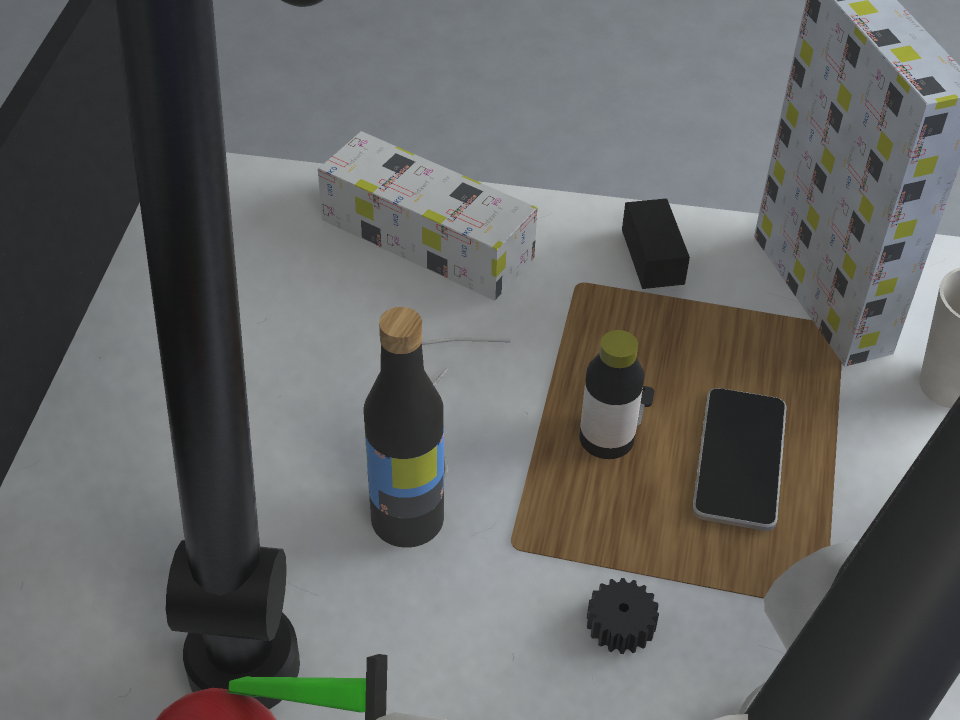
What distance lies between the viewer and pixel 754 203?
7.696 ft

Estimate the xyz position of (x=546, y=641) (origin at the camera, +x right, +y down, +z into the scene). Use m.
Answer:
(0.051, 0.216, 1.063)

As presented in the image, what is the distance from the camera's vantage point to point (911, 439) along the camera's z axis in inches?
47.43

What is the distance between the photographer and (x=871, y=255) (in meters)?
1.170

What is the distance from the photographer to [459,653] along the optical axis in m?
1.054

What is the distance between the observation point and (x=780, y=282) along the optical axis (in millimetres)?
1335

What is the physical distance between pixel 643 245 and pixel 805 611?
1.726ft

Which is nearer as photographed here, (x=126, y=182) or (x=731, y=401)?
(x=731, y=401)

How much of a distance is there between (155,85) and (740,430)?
2.165 feet

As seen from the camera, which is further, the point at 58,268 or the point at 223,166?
the point at 58,268

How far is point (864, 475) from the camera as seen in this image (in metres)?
1.177

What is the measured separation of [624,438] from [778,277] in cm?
28.1

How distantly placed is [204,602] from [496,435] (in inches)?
13.71

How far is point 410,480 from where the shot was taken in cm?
105.4

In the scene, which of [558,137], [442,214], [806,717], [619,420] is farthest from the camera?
[558,137]

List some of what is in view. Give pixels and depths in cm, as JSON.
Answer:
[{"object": "block", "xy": [655, 243], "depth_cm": 131.2}, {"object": "box", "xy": [428, 214], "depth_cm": 129.1}]

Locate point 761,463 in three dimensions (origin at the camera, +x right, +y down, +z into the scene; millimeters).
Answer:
(238, 88, 1171)

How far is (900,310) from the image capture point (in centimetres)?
122.5
